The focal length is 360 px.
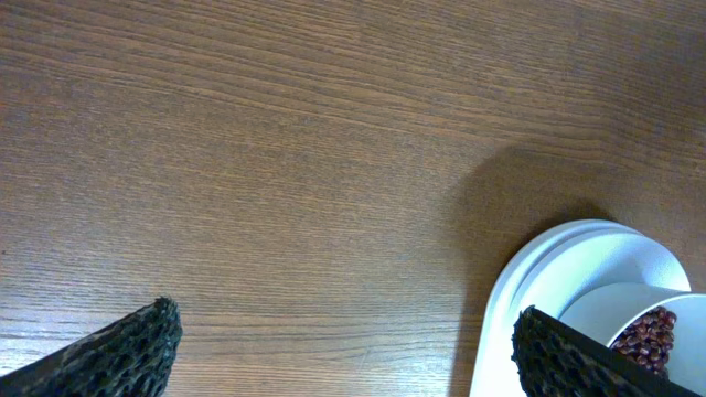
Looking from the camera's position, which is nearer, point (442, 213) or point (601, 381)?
point (601, 381)

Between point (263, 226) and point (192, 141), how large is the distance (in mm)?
69

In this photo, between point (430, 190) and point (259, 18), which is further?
point (430, 190)

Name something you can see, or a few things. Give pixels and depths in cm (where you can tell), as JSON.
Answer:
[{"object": "bowl", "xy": [662, 314]}, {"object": "scale", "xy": [519, 298], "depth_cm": 23.9}]

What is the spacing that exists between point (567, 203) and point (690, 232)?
121 millimetres

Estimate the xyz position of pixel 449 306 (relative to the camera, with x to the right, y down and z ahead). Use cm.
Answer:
(7.2, 8.0, 26.9)

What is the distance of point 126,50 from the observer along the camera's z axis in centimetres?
21.0

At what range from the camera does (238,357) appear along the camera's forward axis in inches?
9.80

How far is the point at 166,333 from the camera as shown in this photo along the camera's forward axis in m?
0.088

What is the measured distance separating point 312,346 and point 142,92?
0.660 feet

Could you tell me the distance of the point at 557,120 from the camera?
0.261 m

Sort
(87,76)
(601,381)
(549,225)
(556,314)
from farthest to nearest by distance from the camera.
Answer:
(549,225) → (556,314) → (87,76) → (601,381)

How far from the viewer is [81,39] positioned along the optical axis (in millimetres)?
205

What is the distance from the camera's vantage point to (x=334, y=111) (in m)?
0.234

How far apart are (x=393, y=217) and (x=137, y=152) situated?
169 mm

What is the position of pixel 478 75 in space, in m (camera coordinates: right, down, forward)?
(0.086, -0.085, 0.246)

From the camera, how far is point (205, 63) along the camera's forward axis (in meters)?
0.218

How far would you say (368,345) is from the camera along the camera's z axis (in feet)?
0.865
